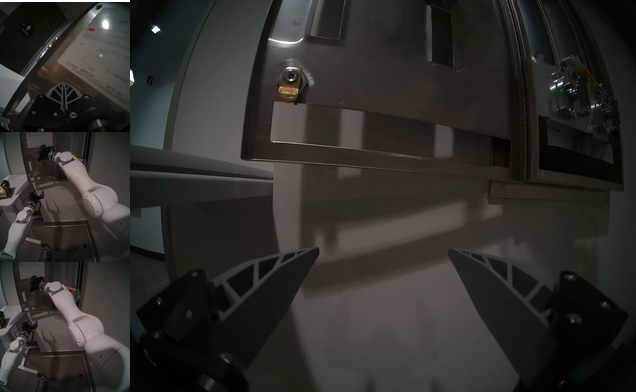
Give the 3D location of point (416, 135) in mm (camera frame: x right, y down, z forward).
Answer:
(44, -79, 252)

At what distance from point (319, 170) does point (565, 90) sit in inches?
14.67

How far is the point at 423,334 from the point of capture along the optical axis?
0.26 meters

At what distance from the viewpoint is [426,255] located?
0.849 ft

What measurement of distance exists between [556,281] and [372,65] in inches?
17.25

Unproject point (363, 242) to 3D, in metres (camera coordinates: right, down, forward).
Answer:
(-0.025, 0.059, 0.246)

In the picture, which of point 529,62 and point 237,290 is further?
point 529,62

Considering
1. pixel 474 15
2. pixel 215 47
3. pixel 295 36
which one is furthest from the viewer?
pixel 215 47

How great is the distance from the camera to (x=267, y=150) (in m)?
0.15

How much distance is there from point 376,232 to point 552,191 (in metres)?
0.29

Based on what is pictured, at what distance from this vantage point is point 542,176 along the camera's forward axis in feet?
0.73

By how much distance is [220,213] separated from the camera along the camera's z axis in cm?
22.1

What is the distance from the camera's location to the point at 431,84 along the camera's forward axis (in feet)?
0.64

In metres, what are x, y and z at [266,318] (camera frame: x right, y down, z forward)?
(-0.044, 0.046, 0.066)

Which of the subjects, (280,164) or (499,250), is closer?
(280,164)

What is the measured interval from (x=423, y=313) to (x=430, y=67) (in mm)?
305

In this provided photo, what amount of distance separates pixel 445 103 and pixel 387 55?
77 millimetres

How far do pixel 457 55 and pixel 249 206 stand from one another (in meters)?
0.30

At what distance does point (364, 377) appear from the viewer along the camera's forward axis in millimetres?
250

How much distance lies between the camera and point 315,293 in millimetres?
238

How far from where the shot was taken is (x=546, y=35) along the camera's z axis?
256mm

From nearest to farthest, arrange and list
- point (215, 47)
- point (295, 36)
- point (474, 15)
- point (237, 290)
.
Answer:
point (237, 290) < point (295, 36) < point (474, 15) < point (215, 47)
